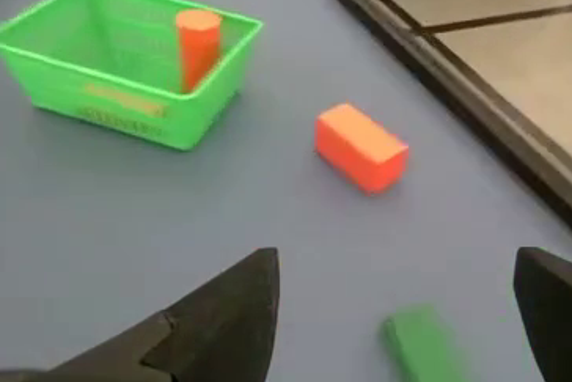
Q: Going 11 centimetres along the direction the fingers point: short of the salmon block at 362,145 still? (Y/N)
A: Y
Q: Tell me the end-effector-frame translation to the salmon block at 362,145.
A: 0.3 centimetres left / 4.0 centimetres down / 22.1 centimetres forward
